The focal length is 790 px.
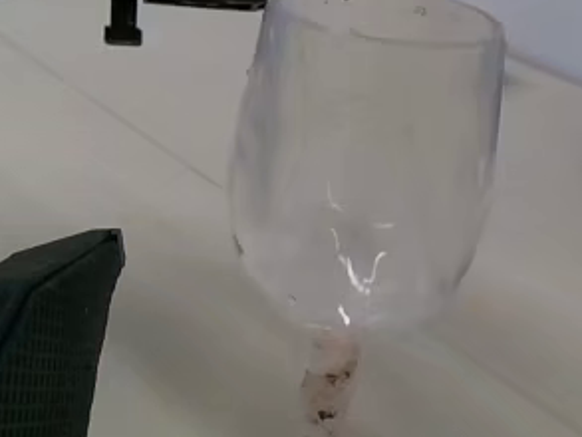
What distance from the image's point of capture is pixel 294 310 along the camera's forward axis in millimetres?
208

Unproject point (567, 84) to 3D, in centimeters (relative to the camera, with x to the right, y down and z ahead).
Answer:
(24.9, -12.0, 68.8)

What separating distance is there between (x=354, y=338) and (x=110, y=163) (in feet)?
0.92

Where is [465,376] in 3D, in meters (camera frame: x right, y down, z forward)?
(0.076, 0.068, 0.337)

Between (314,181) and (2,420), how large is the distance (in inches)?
5.10

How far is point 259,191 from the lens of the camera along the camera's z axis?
200 millimetres

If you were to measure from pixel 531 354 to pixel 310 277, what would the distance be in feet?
0.63

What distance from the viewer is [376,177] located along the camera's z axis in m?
0.19

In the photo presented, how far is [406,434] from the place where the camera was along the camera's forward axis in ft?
1.00

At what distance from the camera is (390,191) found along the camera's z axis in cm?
19.2

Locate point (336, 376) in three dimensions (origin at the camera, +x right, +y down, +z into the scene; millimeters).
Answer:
(14, 47, 235)

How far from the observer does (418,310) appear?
0.689 feet

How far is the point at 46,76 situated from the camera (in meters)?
0.56

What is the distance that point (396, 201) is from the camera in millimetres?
193

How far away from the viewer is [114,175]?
0.45m

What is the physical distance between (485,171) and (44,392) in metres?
0.15
